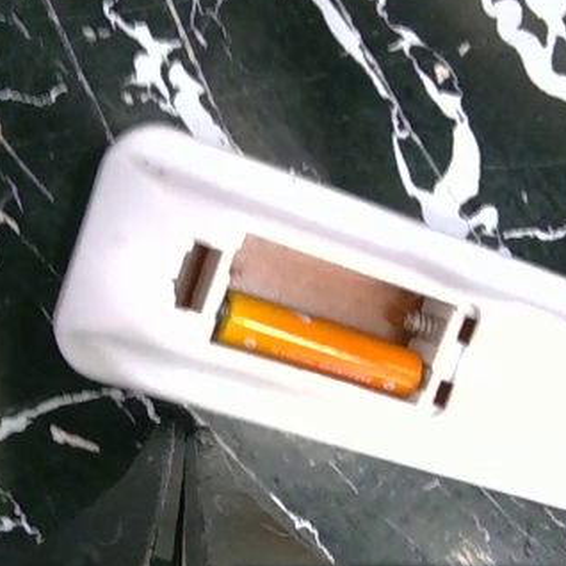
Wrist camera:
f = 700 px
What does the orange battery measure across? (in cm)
About 1.0cm
